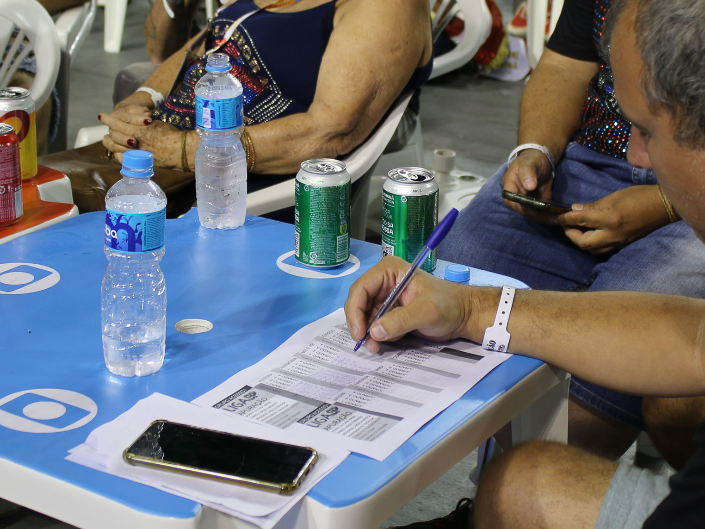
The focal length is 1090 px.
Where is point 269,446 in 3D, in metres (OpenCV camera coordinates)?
(-0.09, 0.19, 1.14)

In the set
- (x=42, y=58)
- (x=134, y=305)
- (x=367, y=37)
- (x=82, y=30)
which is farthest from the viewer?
(x=82, y=30)

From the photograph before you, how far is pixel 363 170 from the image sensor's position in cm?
228

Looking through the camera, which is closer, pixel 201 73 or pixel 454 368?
pixel 454 368

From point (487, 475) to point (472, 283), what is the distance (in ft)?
0.92

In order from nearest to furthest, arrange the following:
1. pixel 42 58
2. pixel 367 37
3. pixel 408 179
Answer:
pixel 408 179 → pixel 367 37 → pixel 42 58

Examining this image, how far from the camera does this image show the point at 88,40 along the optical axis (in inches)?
217

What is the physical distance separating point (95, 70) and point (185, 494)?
4158mm

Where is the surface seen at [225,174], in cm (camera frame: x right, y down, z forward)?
(-21, -15, 177)

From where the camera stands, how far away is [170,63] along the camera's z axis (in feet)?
8.91

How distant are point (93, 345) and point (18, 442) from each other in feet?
0.77

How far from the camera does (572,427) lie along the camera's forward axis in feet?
6.24

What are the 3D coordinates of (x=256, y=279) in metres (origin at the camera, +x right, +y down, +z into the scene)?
(-0.14, 0.02, 1.58)

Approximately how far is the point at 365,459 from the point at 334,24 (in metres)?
1.32

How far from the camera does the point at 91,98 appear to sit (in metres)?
4.55

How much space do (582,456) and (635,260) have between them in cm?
62

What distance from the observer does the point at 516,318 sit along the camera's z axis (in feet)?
4.66

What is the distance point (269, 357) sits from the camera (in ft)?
4.46

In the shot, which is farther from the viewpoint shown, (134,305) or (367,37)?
(367,37)

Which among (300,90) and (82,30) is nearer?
(300,90)

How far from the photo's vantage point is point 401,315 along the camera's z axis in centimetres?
138

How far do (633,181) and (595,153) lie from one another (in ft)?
0.38

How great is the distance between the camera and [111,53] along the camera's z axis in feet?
17.2
